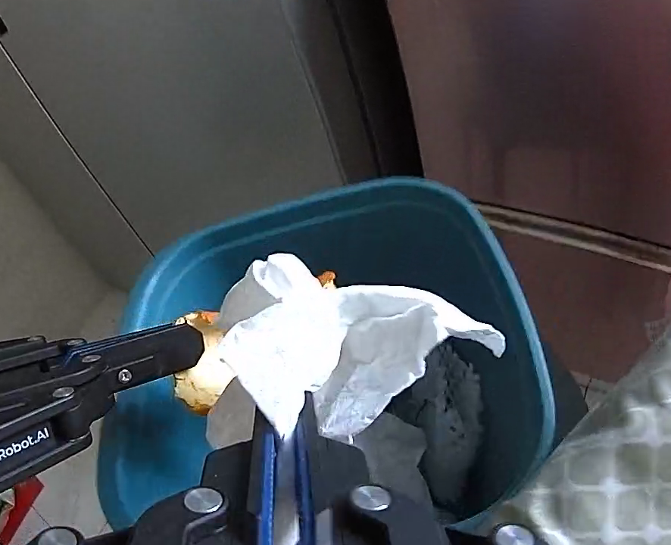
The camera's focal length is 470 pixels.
### quick check: point (175,521) or point (163,196) closer to cam?
Point (175,521).

### How far is point (421,415) from where the picture was taken?
27.5 centimetres.

### Which is nearer to the camera, would you say: point (530,42) or point (238,341)?
Point (238,341).

### Say the depth of point (199,222).
69.5 centimetres.

### What's the depth of point (202,169) in this frame?
57.9 centimetres.

### Checking: how far is point (175,521) from point (199,222)?
66.4 centimetres.

